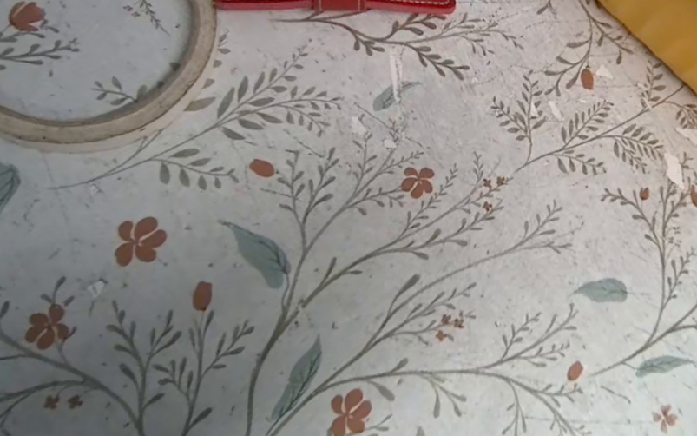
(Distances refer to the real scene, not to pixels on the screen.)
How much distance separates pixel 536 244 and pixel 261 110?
5.00 inches

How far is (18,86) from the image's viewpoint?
24.7 cm

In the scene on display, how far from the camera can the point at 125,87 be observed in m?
0.249

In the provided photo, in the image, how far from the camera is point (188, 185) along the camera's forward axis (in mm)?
243

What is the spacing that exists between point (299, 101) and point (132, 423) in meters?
0.121

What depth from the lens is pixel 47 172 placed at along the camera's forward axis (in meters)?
0.241

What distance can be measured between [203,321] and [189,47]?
98 mm

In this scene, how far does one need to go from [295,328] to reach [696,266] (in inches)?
7.14

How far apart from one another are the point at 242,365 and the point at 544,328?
0.117 m

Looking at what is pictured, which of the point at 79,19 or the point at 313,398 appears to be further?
the point at 79,19

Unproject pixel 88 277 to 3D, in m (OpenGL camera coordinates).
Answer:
(-0.085, -0.017, -0.234)

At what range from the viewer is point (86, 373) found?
0.745 feet

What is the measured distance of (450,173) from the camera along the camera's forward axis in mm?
251

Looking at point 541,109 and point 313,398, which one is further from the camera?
point 541,109

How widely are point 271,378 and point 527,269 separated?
0.351 ft

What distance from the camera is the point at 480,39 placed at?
26.7cm

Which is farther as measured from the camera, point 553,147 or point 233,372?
point 553,147

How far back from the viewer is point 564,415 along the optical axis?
9.16 inches

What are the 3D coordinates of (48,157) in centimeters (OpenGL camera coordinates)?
(-10.3, 2.2, -24.2)

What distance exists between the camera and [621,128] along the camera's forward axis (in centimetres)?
26.3

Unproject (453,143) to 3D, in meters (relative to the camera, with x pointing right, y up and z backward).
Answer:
(0.047, 0.031, -0.254)
